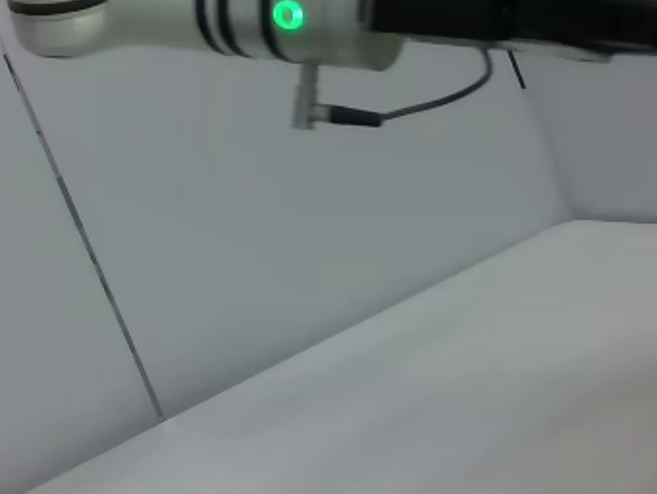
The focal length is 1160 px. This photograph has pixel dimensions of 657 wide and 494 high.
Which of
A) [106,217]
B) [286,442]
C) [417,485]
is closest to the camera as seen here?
[417,485]

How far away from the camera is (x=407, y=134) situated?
1.005m

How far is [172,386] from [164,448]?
81 mm

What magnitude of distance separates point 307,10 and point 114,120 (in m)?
0.422

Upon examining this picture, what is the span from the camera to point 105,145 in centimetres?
91.9

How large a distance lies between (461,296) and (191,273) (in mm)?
223

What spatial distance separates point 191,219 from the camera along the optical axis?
950 mm

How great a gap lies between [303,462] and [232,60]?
0.353 metres

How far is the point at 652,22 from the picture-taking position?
502mm

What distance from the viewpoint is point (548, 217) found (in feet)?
3.465

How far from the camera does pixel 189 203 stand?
948mm

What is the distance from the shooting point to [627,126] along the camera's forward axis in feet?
3.031

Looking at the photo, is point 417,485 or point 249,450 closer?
point 417,485

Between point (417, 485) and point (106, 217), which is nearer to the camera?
point (417, 485)

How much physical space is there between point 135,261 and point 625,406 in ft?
1.415

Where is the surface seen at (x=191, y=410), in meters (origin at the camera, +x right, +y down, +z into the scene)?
(-0.111, 0.132, 0.953)

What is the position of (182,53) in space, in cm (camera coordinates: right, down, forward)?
(-11.8, -15.7, 93.2)

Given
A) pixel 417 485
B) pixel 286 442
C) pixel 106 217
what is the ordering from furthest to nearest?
1. pixel 106 217
2. pixel 286 442
3. pixel 417 485

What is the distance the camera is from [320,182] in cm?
98.4

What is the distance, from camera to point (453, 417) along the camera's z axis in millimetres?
732

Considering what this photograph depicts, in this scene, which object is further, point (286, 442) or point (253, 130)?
point (253, 130)

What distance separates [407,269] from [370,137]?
119 millimetres

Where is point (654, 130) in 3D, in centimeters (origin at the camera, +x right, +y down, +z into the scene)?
(24.6, -8.9, 89.6)
